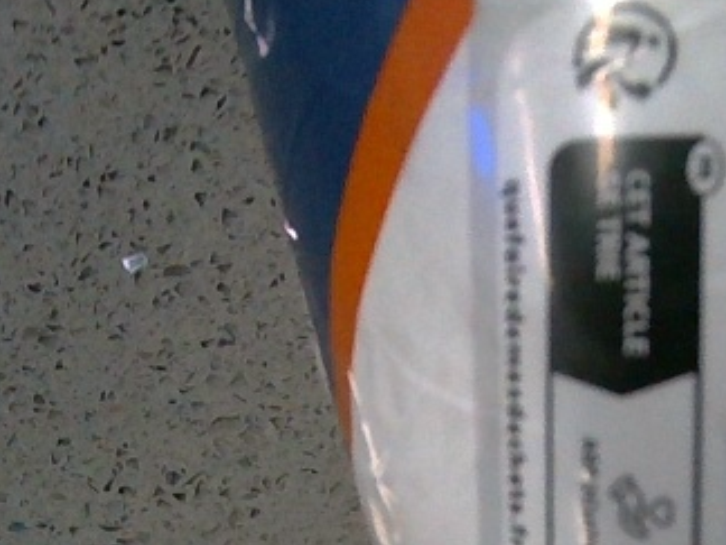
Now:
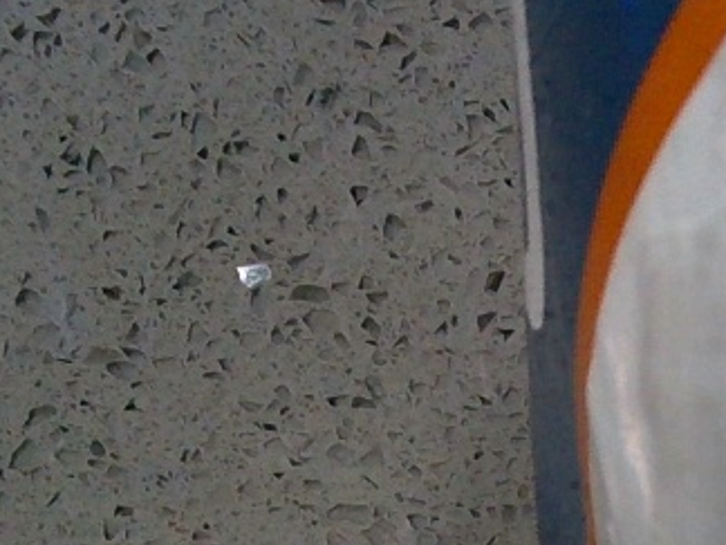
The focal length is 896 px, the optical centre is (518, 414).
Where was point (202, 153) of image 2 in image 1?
[86, 184]
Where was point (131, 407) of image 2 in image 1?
[59, 366]
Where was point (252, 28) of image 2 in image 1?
[108, 94]
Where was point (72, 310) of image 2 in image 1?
[8, 303]
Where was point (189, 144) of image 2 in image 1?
[76, 179]
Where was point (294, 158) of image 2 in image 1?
[152, 178]
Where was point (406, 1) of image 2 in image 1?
[214, 63]
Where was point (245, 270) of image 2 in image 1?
[127, 260]
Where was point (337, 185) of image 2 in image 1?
[184, 193]
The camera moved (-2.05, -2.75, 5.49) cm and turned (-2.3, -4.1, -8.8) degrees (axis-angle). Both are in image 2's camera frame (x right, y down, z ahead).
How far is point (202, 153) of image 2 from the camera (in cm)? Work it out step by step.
Same point in image 1: (86, 184)
Lens distortion: small
Without the rotation = (86, 184) rotated by (2.3, 4.1, 8.8) degrees = (199, 95)
Shift in y = 95 - 153 = -58 px
Pixels from centre = 95 - 414 = -319 px
Depth = (focal length · move down - pixels from centre · move ahead) / shift = (896 · (-2.75) - (-319) · 5.49) / (-58) = (-2464 - (-1751.31)) / (-58) = -712.69 / (-58) = 12.3 cm
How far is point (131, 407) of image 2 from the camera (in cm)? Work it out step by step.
Same point in image 1: (59, 366)
Lens distortion: small
Without the rotation = (59, 366) rotated by (2.3, 4.1, 8.8) degrees = (150, 269)
Shift in y = 269 - 407 = -138 px
Pixels from centre = 269 - 414 = -145 px
Depth = (focal length · move down - pixels from centre · move ahead) / shift = (896 · (-2.75) - (-145) · 5.49) / (-138) = (-2464 - (-796.05)) / (-138) = -1667.95 / (-138) = 12.1 cm
